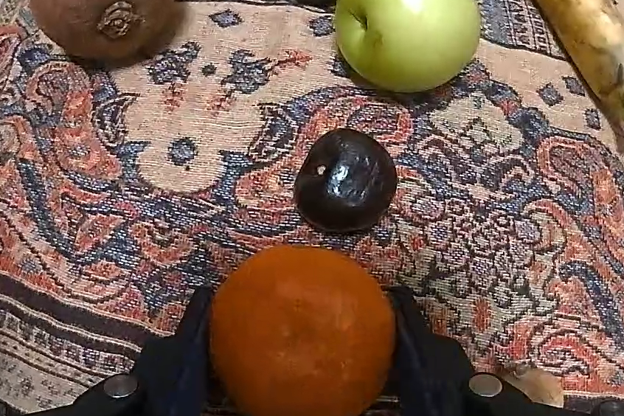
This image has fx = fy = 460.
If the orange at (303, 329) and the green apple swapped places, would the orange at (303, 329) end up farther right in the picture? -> Yes.
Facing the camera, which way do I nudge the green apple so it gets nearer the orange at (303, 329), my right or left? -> Right.
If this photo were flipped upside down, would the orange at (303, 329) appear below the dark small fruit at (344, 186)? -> No.
